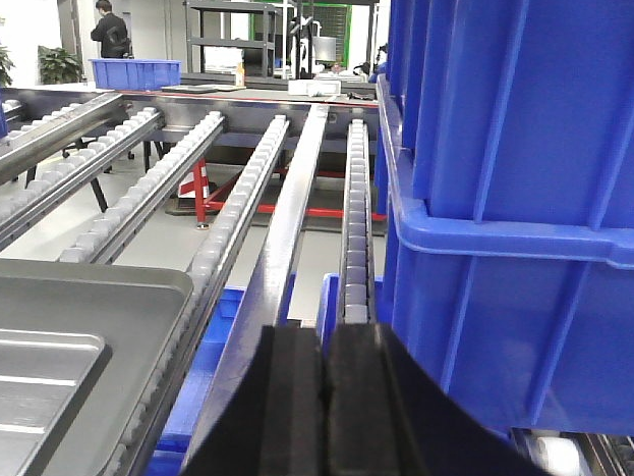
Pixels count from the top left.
How far away does pixel (570, 71) sit from the point where this was shot?
A. 0.531 m
B. 1.125 m
C. 0.251 m
C
Depth reading at pixel (320, 344)?
A. 0.360 m
B. 0.104 m
C. 0.194 m
B
Which of these two is further from the camera: pixel (227, 364), pixel (346, 309)?
A. pixel (346, 309)
B. pixel (227, 364)
A
What distance separates pixel (70, 268) from the camera?
A. 0.466 m
B. 0.213 m
A
